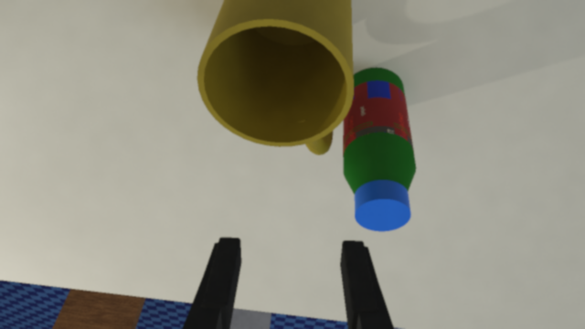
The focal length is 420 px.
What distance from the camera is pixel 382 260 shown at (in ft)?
1.54

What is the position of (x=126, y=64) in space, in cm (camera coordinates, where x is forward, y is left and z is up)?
(30.1, 11.8, 7.1)

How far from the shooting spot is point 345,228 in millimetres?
429

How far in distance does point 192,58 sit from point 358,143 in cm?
13.3

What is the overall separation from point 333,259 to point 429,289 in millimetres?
131

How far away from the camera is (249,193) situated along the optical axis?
40.0cm

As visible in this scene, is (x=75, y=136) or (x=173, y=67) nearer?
(x=173, y=67)

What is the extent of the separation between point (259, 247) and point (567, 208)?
0.30m

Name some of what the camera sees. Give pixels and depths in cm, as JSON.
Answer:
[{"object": "bottle", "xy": [378, 150], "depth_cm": 23.5}, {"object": "mug", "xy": [280, 70], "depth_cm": 25.4}]

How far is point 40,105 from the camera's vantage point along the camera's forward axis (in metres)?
0.34

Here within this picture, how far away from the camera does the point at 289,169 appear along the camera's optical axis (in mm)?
370

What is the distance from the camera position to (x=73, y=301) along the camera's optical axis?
1.50 m

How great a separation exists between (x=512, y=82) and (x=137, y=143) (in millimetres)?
294

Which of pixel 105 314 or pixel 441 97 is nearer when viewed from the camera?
pixel 441 97

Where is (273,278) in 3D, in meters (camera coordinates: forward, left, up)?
(0.522, 0.023, -0.141)

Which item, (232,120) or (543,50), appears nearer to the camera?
(232,120)

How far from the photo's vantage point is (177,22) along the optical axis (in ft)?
0.90

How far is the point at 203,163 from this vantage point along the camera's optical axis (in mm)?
373
